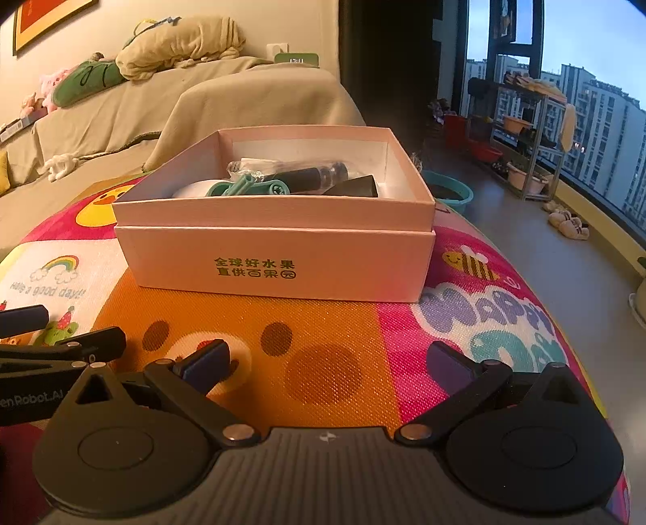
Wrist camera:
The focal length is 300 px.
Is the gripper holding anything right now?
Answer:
No, the black jaws at the bottom of the view are open and nothing is between them.
Work out whether the spot at pixel (565, 176) or the spot at pixel (259, 265) is the more distant one.
Answer:
the spot at pixel (565, 176)
What is the distance between the camera and the spot at pixel (263, 79), in centimetres? No need to be exact. Spell it out.
Answer:
thirty-seven centimetres
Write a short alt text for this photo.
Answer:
A pink cardboard box of small items sits on a colourful cartoon-patterned cloth in a living room, with black gripper jaws in front.
How far does the camera sit from the point seen at (331, 323), in centimetres? No need to be exact. Spell it out.
Answer:
seventeen centimetres
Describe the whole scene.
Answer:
An open pink box with Chinese lettering on its front holds assorted items, including something green and a dark cylindrical object, on a surface covered in a bright cartoon print. Behind it is a sofa with a beige cover, a green cushion and a pink soft toy. To the right, a shelf rack and a pair of slippers are near large windows that look out on tall buildings.
